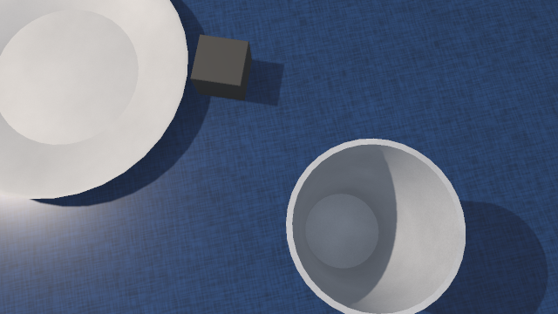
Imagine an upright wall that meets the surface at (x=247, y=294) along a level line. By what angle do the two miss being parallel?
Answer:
90 degrees
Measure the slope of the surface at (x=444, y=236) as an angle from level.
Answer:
83 degrees
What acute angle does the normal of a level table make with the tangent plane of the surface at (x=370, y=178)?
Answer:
7 degrees
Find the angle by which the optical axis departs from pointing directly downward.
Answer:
12 degrees
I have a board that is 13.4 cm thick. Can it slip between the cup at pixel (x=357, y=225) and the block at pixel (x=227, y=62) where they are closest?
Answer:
no
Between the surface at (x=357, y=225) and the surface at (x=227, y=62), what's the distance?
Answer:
15.6 cm
